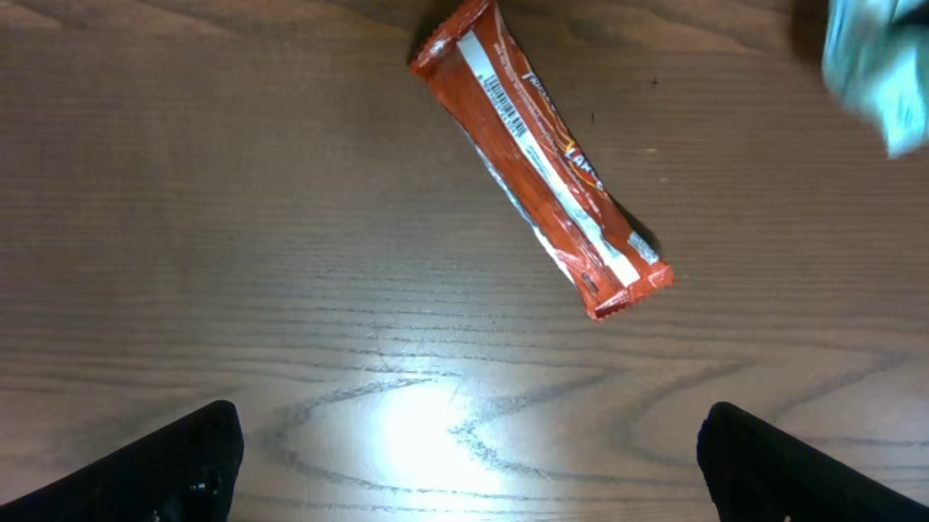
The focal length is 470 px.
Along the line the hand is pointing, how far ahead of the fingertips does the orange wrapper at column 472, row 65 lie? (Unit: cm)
17.7
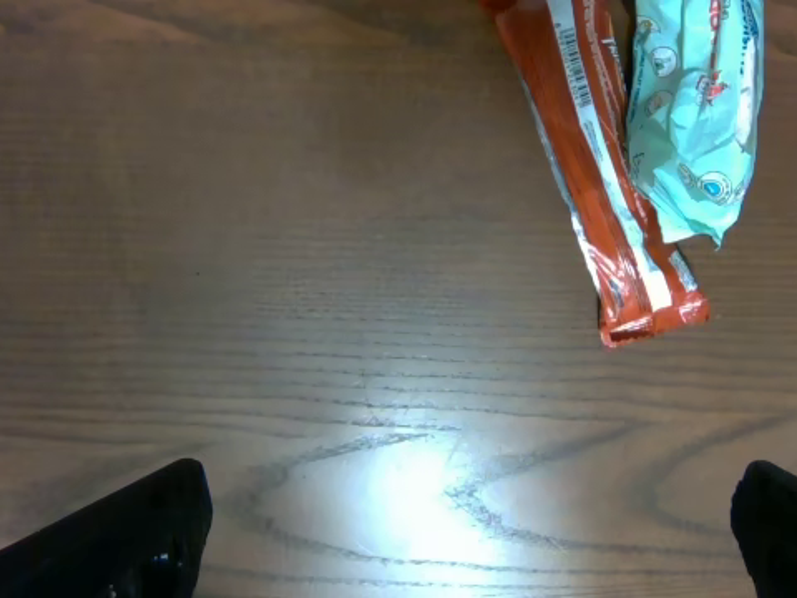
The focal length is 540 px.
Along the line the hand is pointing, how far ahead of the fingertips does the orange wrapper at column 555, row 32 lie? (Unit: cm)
16.8
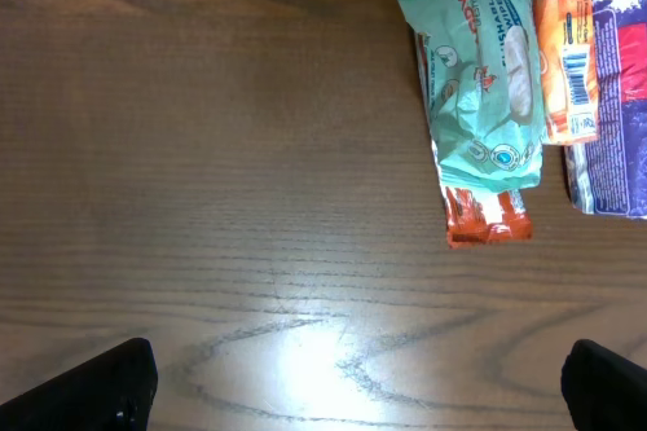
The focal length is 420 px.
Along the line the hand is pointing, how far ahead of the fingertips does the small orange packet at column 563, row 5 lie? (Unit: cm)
14.6
